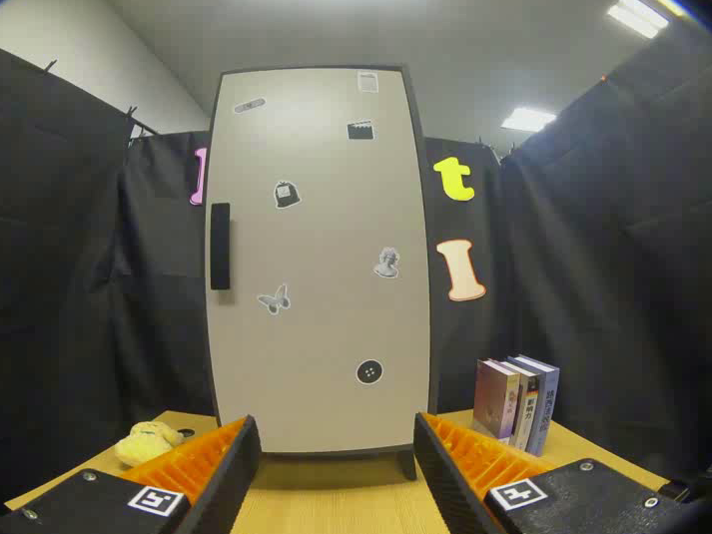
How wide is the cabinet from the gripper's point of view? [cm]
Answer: 35 centimetres wide.
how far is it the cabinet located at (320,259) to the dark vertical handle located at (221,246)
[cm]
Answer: It's about 16 centimetres.
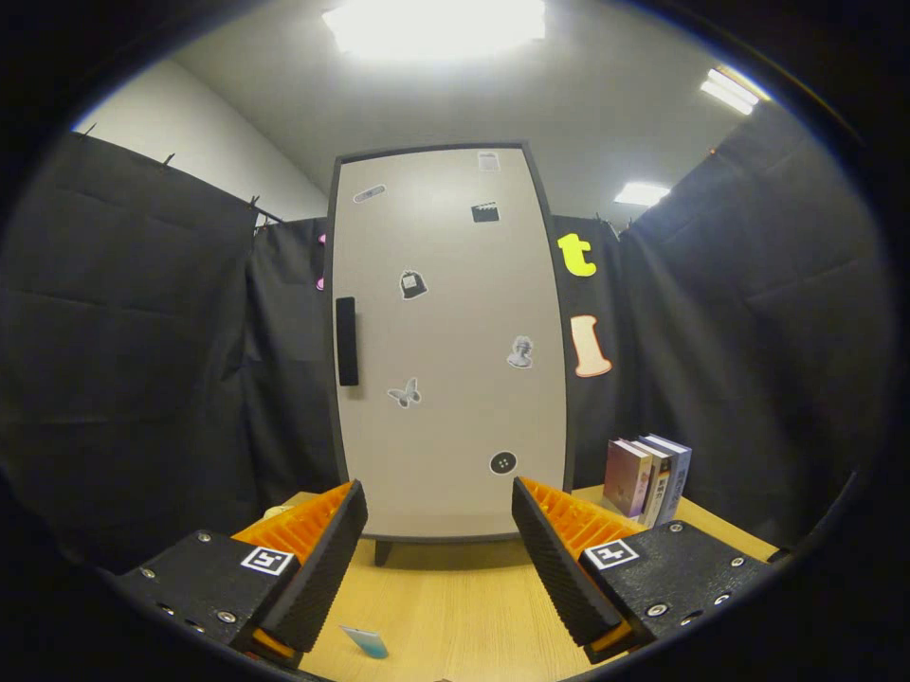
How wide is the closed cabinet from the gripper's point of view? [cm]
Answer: 35 centimetres wide.
